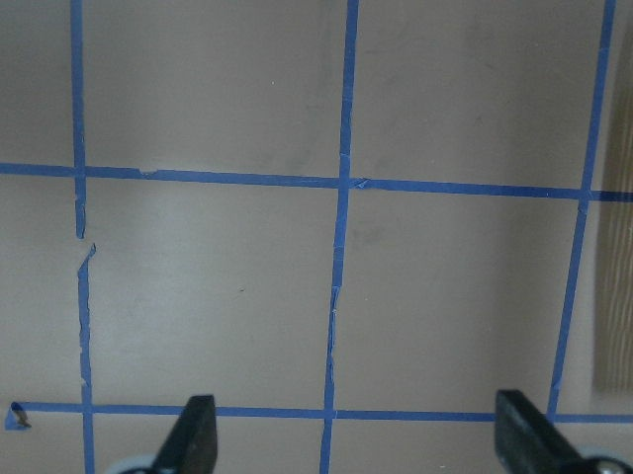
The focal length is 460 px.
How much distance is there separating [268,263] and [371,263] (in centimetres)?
10.1

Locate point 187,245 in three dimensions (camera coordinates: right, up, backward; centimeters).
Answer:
(-12.9, -1.1, -43.8)

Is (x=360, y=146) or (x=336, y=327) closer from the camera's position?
(x=360, y=146)

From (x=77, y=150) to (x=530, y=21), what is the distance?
431 millimetres

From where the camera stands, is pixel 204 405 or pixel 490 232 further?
pixel 490 232

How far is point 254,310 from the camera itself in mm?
453

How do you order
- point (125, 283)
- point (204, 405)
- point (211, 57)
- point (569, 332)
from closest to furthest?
1. point (204, 405)
2. point (211, 57)
3. point (125, 283)
4. point (569, 332)

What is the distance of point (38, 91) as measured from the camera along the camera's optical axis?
1.340 ft

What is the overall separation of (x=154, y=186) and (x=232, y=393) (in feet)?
0.727

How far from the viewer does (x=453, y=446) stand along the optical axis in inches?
19.24

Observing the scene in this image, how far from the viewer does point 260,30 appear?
0.407 meters

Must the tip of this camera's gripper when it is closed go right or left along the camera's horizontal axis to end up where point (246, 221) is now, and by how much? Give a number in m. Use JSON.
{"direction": "left", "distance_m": 0.083}

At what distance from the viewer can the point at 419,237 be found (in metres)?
0.447

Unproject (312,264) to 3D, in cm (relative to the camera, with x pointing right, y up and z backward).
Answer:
(-1.0, -3.0, -44.7)

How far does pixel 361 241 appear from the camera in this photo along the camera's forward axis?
445 millimetres

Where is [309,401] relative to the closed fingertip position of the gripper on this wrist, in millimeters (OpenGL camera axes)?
(-25, -113, -312)

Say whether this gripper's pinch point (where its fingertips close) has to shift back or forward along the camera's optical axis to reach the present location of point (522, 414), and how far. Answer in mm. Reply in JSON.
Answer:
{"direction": "back", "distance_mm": 32}

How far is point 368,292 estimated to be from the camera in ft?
1.491

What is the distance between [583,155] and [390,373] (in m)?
0.287

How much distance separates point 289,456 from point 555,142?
416 mm

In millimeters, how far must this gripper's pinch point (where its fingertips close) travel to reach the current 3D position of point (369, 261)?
293

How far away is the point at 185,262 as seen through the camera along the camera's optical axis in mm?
441

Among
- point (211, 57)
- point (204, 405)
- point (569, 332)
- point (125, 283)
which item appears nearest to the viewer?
point (204, 405)

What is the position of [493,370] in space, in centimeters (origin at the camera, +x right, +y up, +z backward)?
(17.7, -14.3, -47.5)

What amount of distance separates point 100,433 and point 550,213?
0.505m

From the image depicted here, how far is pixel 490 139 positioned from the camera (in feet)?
1.421

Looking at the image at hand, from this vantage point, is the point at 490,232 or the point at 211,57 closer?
the point at 211,57
